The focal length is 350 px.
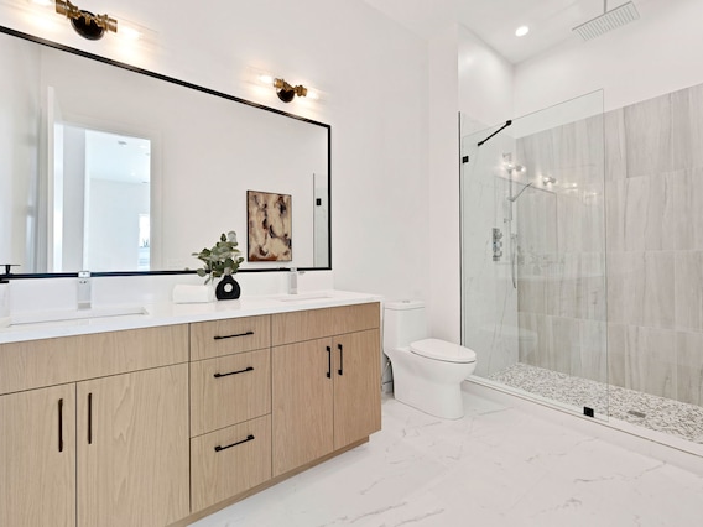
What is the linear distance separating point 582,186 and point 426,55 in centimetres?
170

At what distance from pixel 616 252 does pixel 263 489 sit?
10.2 ft

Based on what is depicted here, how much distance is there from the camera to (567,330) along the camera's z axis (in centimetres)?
285

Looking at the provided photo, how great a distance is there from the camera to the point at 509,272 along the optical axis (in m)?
3.06

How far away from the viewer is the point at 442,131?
3.04 metres

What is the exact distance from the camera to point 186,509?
1327mm

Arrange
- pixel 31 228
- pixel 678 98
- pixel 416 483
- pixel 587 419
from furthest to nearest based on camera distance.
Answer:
1. pixel 678 98
2. pixel 587 419
3. pixel 416 483
4. pixel 31 228

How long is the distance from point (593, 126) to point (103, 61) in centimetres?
316

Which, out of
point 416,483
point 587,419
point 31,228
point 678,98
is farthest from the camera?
point 678,98

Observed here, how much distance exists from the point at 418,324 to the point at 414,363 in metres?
0.33

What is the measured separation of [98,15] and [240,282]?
4.55 feet

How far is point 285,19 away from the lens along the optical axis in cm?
217

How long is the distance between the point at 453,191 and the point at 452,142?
41cm

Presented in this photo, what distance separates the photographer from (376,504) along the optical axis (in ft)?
5.07

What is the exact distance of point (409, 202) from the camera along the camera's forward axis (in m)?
2.95

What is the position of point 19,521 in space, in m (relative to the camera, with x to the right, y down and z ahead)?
(-0.99, 0.77, 1.03)

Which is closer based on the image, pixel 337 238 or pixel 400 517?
pixel 400 517

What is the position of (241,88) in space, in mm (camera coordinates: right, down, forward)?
(-634, -1011, 2020)

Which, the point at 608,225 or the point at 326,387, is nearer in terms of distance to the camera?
the point at 326,387

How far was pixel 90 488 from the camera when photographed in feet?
3.72

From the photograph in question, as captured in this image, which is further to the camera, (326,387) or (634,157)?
(634,157)

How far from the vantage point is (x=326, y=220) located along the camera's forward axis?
2390 mm

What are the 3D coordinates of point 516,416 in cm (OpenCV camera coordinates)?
(114, 106, 245)
